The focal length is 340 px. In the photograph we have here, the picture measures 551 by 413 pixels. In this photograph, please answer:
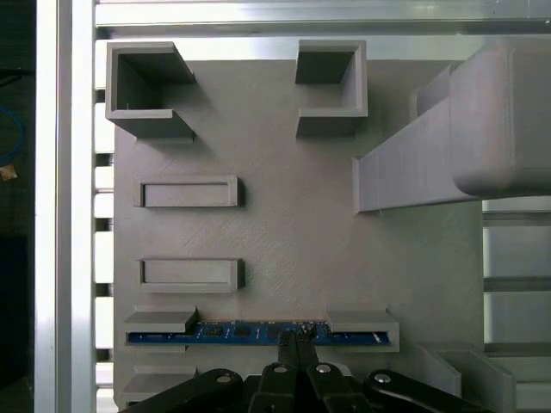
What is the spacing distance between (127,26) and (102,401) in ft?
0.76

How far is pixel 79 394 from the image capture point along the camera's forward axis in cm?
20.4

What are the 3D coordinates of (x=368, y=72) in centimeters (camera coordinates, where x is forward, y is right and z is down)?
(20.2, 5.6, -8.2)

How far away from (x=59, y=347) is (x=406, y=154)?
0.731 feet

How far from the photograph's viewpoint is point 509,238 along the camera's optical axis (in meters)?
0.21

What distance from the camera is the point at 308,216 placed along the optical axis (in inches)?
7.86

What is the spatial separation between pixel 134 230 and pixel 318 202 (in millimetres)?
109

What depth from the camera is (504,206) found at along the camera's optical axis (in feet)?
0.68

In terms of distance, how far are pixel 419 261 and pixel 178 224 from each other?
143mm

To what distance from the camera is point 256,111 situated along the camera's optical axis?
0.661 ft

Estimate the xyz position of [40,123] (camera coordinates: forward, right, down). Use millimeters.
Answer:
(209, -144, -54)

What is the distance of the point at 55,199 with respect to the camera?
0.21 meters

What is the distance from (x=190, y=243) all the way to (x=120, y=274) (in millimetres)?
46

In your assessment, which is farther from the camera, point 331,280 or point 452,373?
point 331,280

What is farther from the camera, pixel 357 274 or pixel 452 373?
pixel 357 274

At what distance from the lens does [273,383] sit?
0.10 m

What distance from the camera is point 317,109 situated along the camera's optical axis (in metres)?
0.16

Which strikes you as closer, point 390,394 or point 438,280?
point 390,394

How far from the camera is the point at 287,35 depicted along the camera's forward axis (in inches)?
8.26

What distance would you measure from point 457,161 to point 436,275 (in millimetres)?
146

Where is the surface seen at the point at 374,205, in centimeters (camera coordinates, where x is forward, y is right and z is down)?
(16.8, 4.9, -0.3)

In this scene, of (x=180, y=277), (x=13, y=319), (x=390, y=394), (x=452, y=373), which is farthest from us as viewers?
(x=13, y=319)

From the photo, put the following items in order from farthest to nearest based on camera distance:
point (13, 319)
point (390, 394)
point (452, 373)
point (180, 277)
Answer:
point (13, 319)
point (180, 277)
point (452, 373)
point (390, 394)
